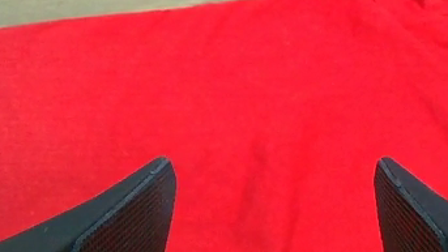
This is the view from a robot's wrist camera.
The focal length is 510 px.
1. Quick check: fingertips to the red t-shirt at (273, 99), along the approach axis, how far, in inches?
7.4 in forward.
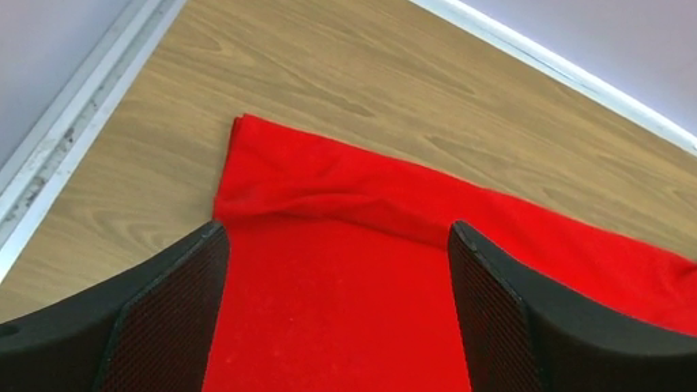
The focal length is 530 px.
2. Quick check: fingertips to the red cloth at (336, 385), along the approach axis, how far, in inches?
1.2 in forward.
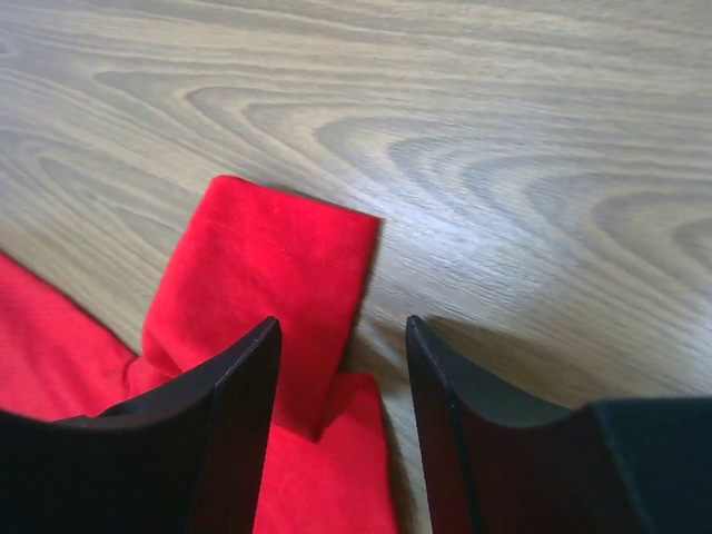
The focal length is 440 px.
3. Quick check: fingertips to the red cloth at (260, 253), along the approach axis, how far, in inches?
1.5 in forward.
